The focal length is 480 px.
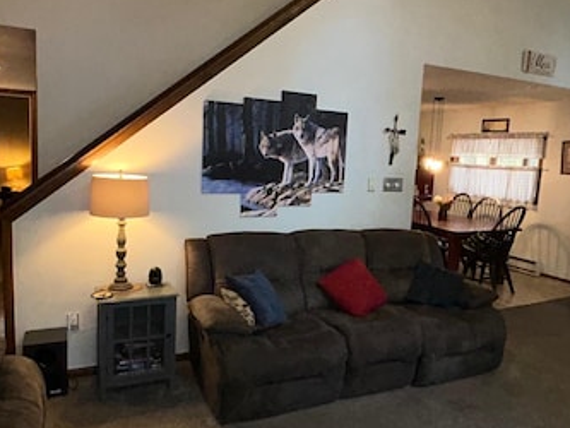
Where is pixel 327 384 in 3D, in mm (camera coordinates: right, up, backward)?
(262, -1012, -2878)

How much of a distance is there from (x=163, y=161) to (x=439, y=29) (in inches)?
99.9

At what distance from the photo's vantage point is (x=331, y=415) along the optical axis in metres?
2.82

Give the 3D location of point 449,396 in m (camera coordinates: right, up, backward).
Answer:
(1.07, -1.17, -3.07)

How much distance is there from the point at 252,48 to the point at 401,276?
201cm

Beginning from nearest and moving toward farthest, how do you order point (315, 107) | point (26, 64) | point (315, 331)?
1. point (315, 331)
2. point (315, 107)
3. point (26, 64)

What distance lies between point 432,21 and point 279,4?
4.45 feet

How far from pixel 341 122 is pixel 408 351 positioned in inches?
70.4

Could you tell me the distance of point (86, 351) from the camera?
3.26m

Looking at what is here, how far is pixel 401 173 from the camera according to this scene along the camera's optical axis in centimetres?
409

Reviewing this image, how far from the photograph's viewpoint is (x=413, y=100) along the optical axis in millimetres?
4011

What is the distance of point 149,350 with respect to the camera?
3109mm

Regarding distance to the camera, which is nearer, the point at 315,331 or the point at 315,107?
the point at 315,331

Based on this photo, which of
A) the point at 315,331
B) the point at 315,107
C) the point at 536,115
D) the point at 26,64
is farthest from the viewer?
the point at 536,115

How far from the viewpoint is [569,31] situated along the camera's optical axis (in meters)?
4.73

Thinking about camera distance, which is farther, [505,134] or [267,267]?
[505,134]

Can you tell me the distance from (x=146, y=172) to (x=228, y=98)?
29.7 inches

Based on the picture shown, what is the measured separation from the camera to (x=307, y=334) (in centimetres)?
288

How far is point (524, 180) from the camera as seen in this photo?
21.4 feet

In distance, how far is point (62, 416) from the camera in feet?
9.08

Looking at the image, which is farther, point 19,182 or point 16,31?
point 19,182

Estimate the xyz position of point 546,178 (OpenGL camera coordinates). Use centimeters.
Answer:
(350, 47, -625)

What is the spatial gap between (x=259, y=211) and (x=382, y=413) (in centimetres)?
161
